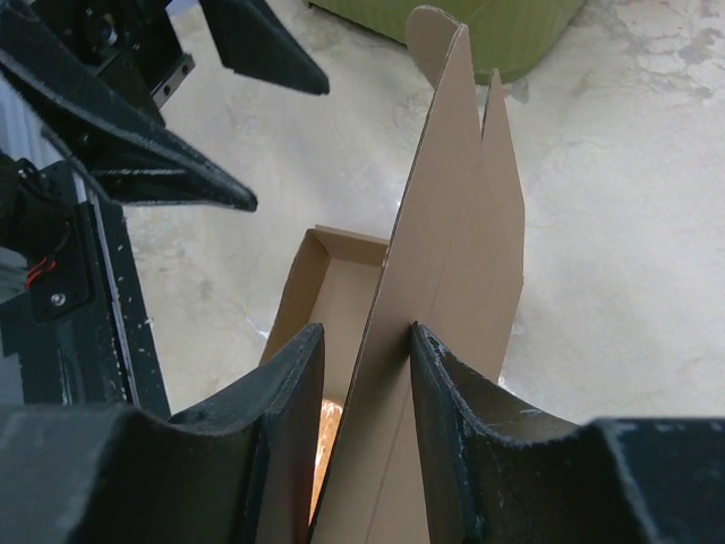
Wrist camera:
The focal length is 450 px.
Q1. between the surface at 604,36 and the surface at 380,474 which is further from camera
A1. surface at 604,36

